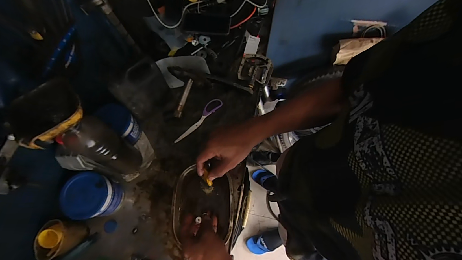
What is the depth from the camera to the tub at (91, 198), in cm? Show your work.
Edges: (59, 194), (124, 194)
Physical size across the line of sight ≈ 16.4 cm
Size in pixels = 124 − 59 = 65 px
Focal length ≈ 210 px
Depth = focal length × physical size ÷ size in pixels = 210 × 16.4 ÷ 65 = 53.0 cm
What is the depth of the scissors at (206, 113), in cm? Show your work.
Edges: (174, 142), (220, 99)
Physical size across the line of sight ≈ 19.3 cm
Size in pixels = √((220 − 174)² + (142 − 99)²) = 63 px
Depth = focal length × physical size ÷ size in pixels = 210 × 19.3 ÷ 63 = 64.3 cm
